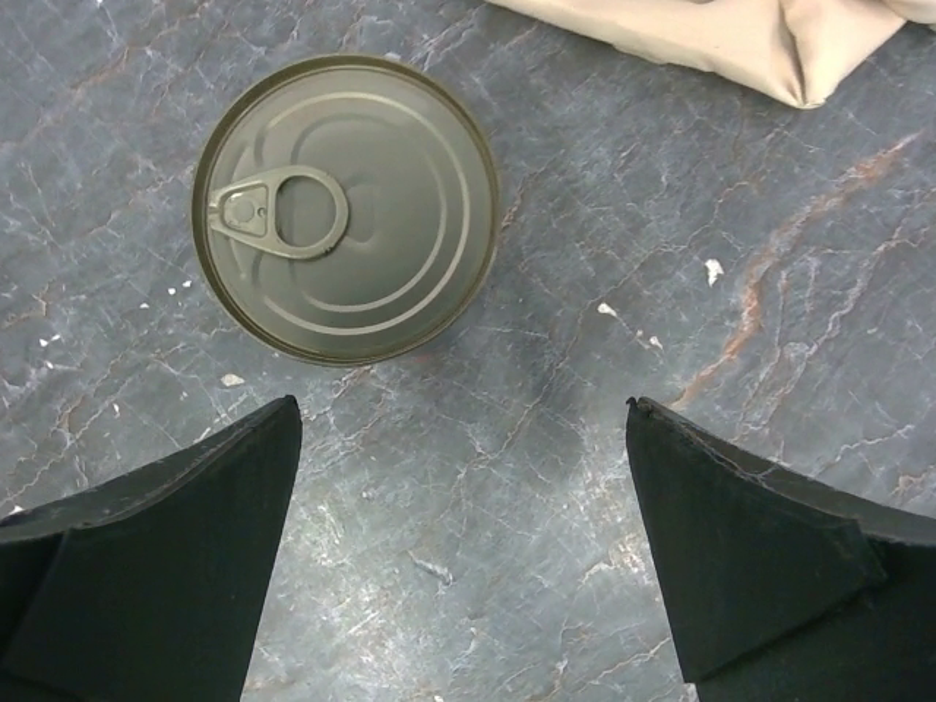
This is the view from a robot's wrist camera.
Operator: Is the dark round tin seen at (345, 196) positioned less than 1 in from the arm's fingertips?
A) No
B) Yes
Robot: A
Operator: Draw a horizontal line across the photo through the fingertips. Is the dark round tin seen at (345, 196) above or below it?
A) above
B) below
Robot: A
